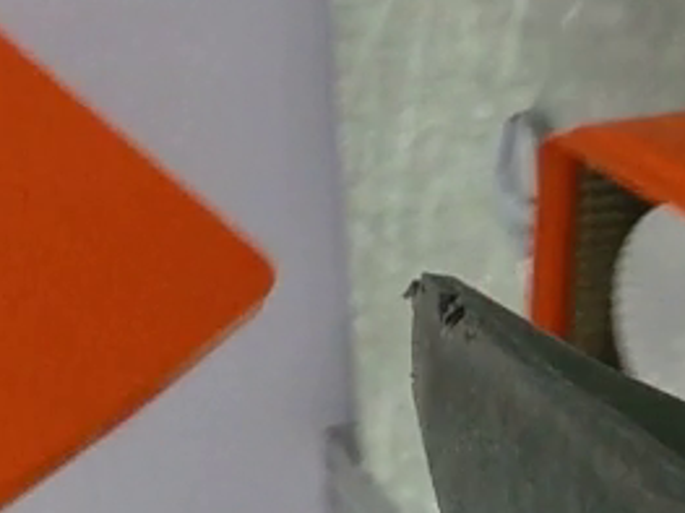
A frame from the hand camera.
How far does point (339, 118) lie from the point of view of this shot? Measure in cm. Answer in JSON.

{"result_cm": 75.7}

How far does point (108, 108) lie from the point of view of this shot? Measure in cm. Answer in JSON.

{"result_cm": 76.6}

How far does point (217, 29) lie from the point of view of this shot? Measure in cm. Answer in JSON.

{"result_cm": 77.7}

How far does point (485, 191) lie from the point of view of this shot? Measure in cm. Answer in JSON.

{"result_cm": 57.0}

How far does point (183, 97) lie from the point of view of this shot? Measure in cm. Answer in JSON.

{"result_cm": 78.2}

How far does point (82, 493) lie from the point of view of this shot? Measure in cm. Answer in JSON.

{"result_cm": 83.6}

Let me know the depth of point (147, 16). Measure in cm. Answer in JSON.

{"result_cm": 75.7}

